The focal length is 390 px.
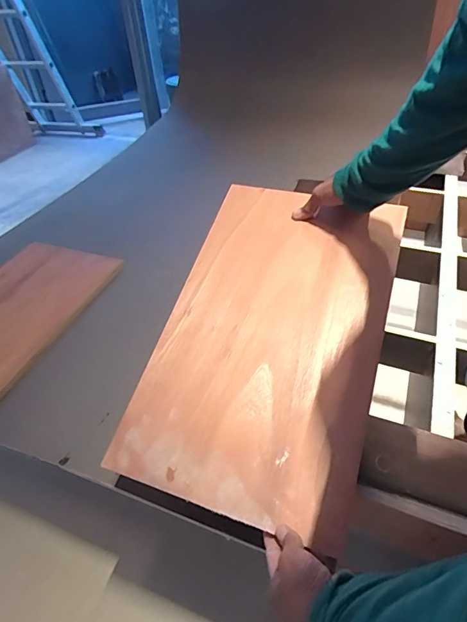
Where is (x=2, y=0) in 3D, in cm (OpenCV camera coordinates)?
(-96.8, -130.2, 164.6)

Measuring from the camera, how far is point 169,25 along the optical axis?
1922mm

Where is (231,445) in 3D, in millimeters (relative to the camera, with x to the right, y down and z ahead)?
(-3, 180, 525)

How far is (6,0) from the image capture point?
1.66m

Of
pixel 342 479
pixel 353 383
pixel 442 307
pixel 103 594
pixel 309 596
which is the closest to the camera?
pixel 309 596

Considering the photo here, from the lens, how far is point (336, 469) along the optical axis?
19.46 inches

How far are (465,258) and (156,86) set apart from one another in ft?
5.95

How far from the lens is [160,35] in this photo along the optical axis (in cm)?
192.3

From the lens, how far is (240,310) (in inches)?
24.63

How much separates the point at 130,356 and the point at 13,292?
1.164ft

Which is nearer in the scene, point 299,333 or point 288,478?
point 288,478

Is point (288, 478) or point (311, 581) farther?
point (288, 478)

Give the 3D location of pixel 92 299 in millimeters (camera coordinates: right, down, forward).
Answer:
(-357, -30, 993)

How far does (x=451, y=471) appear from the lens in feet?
2.14

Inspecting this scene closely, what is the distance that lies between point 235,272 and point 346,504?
1.243 ft

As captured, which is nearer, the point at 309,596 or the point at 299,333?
the point at 309,596

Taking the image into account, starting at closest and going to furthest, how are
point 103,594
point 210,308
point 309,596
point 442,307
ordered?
point 309,596
point 210,308
point 103,594
point 442,307

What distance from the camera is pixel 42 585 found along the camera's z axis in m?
0.88

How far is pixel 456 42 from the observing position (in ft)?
1.26

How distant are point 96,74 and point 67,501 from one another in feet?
7.71

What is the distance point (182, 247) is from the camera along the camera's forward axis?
175.8cm

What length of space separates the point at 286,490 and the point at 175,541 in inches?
19.30

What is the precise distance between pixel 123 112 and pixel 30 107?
0.66 m
